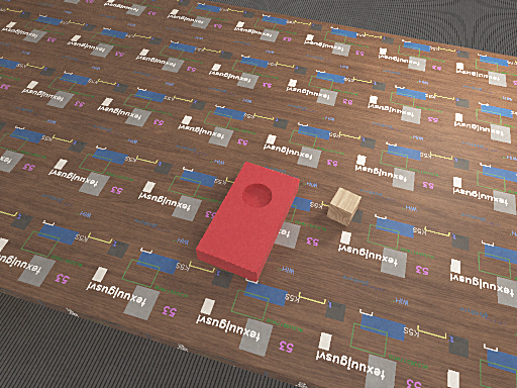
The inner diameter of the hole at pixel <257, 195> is 4.6 centimeters.
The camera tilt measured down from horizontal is 54 deg.
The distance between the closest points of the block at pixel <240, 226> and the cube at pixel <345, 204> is 5.8 centimeters.
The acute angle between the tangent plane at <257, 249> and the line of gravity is 90 deg.
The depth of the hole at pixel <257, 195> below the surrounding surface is 1.3 centimeters.
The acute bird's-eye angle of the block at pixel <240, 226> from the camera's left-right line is 67 deg.
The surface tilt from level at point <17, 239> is 0 deg.
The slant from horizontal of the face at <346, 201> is 0 deg.
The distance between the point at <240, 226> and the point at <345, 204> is 16.1 centimeters.
